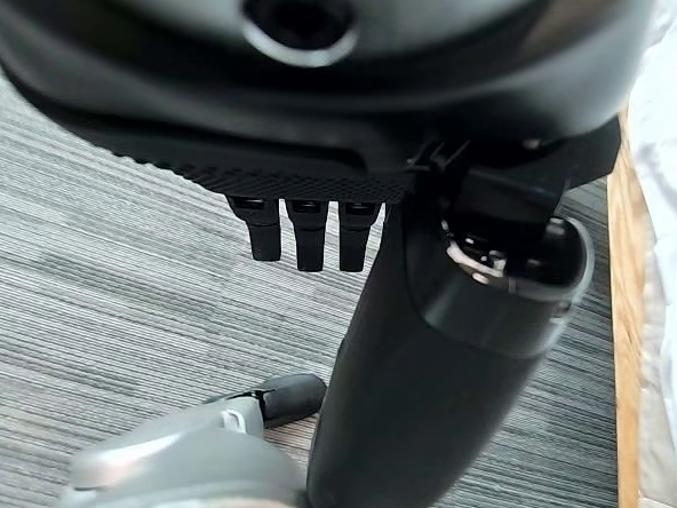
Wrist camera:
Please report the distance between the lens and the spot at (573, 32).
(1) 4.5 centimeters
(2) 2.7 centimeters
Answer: 1
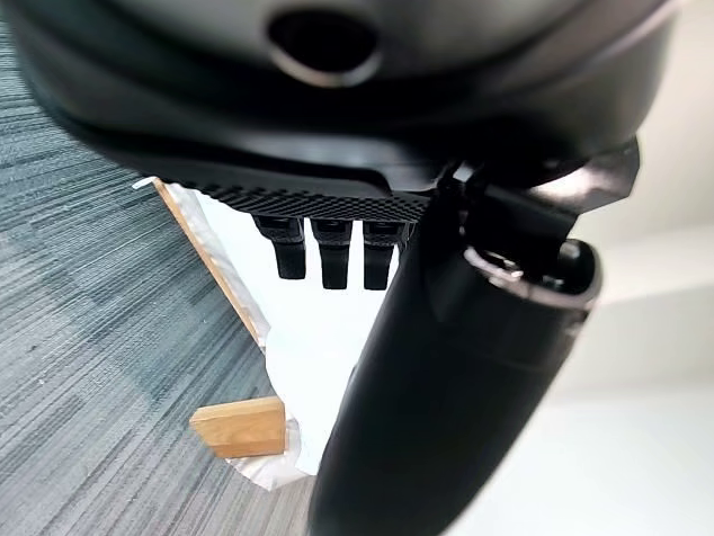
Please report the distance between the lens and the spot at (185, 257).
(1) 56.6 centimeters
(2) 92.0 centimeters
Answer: 2
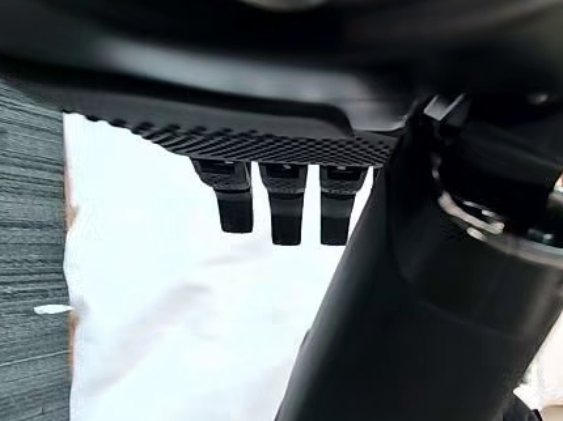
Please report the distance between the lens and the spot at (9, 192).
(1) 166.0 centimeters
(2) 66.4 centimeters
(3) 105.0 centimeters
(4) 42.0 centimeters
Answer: 2
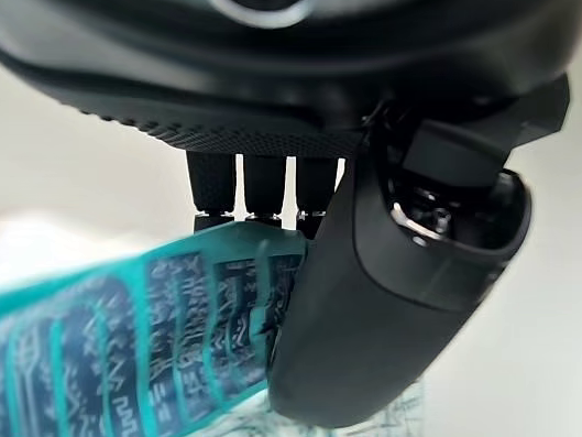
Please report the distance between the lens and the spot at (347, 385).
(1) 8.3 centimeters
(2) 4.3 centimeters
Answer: 1
